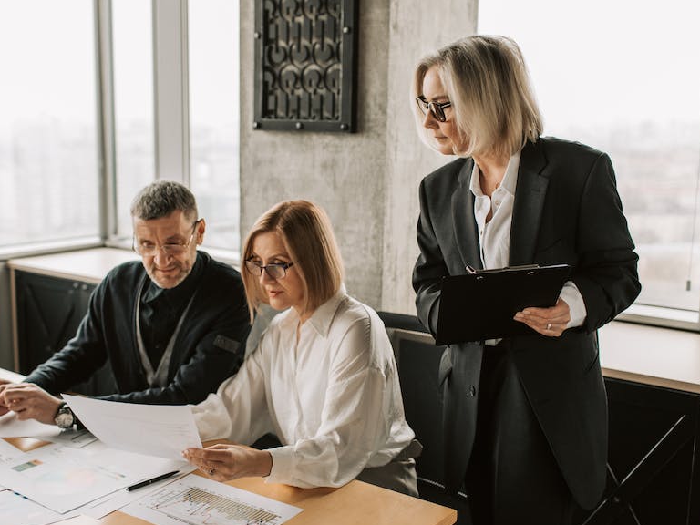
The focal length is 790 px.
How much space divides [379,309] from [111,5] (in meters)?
2.51

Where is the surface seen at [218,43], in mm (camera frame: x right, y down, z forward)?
(-651, -1084, 3904)

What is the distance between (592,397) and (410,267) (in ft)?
4.40

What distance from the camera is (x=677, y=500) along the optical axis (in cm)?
226

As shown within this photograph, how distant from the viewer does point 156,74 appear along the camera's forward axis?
4.14 m

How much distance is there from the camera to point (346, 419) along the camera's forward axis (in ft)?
5.54

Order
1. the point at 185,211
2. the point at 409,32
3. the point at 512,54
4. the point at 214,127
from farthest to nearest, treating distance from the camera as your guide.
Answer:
the point at 214,127 → the point at 409,32 → the point at 185,211 → the point at 512,54

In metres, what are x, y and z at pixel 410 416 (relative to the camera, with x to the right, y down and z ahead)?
(0.21, 0.53, 2.72)

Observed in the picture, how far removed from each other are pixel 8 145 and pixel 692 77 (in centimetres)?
321

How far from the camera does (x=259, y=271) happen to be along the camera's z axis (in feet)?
6.20

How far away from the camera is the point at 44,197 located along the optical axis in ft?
14.0

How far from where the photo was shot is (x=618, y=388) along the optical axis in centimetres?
231

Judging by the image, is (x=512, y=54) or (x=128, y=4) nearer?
(x=512, y=54)

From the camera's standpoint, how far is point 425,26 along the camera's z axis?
9.30ft

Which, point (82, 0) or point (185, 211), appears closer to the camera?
point (185, 211)

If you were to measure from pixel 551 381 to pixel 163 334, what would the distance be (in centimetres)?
110

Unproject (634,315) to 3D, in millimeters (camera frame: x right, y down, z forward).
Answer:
(1040, 195, 2895)

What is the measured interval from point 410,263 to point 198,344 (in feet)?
3.58

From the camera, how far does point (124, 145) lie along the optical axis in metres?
4.40

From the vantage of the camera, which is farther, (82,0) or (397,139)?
(82,0)

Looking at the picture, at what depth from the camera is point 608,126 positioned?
2880 mm

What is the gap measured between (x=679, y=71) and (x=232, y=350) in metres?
1.80

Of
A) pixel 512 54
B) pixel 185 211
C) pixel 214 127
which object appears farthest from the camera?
pixel 214 127
